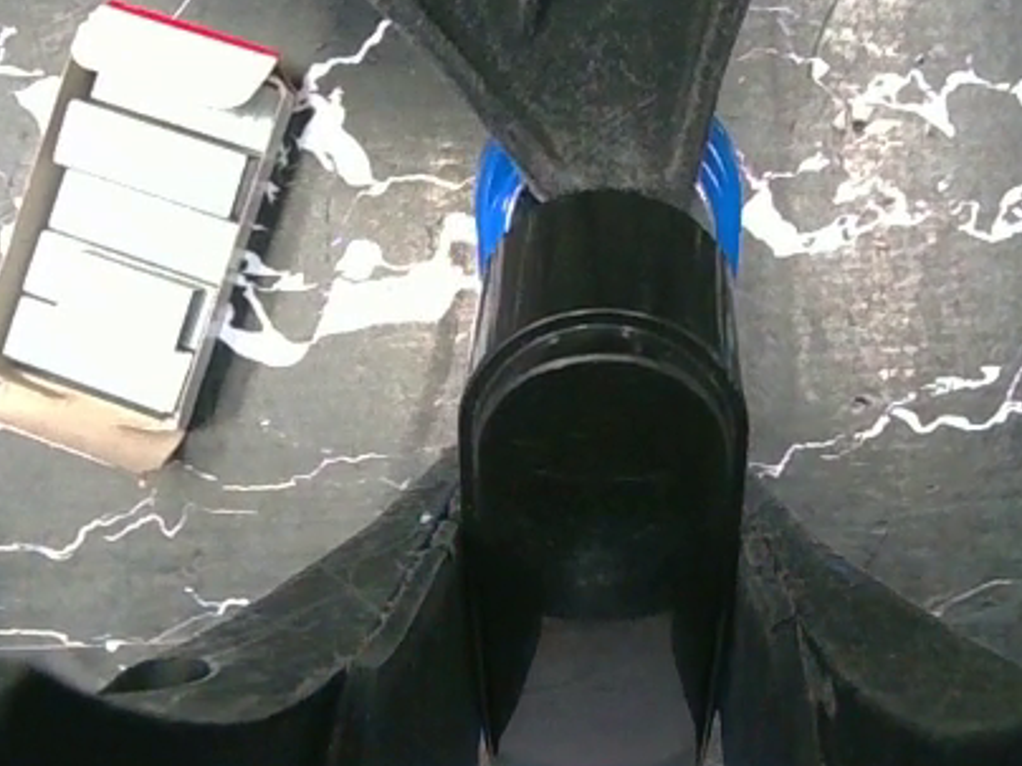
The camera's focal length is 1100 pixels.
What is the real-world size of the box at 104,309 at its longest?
81 millimeters

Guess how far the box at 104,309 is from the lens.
202 millimeters

